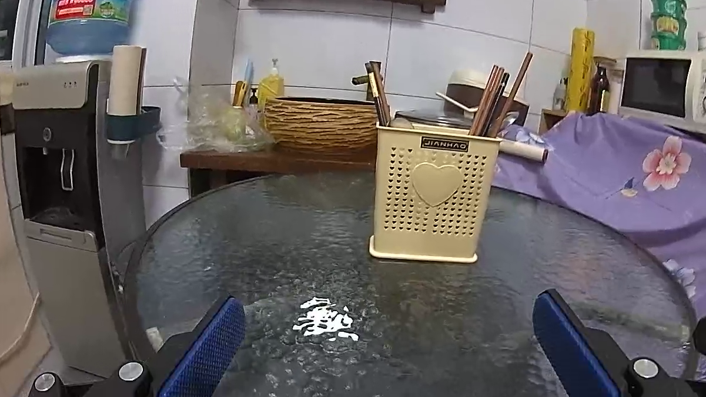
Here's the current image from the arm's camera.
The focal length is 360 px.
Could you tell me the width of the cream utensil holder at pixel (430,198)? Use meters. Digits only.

0.131

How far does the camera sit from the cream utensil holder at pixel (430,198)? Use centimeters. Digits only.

41.1

